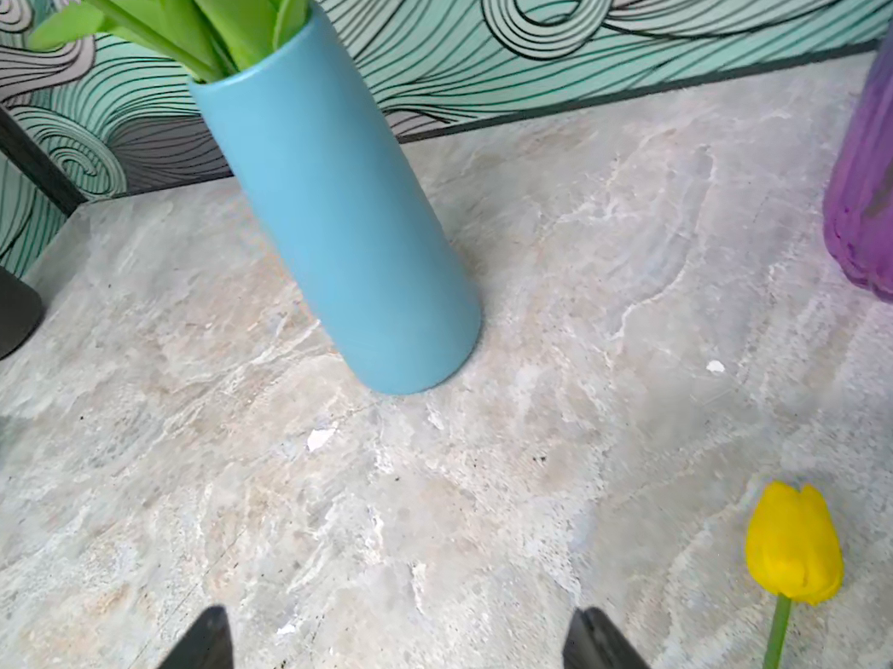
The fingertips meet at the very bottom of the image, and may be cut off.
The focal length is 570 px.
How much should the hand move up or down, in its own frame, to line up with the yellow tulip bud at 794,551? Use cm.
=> 10 centimetres down
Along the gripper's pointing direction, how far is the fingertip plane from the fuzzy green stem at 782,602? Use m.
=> 0.10 metres
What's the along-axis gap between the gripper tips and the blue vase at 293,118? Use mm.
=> 207 millimetres
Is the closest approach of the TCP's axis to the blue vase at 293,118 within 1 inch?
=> no
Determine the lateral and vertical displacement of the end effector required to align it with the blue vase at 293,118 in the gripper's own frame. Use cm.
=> 5 centimetres to the left, 5 centimetres up
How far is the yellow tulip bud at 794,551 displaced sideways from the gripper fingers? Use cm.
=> 16 centimetres to the right
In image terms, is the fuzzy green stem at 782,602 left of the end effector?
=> no
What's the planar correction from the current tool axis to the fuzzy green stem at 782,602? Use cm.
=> 16 centimetres to the right, 11 centimetres down
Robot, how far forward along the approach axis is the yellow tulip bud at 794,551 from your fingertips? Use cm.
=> 11 centimetres
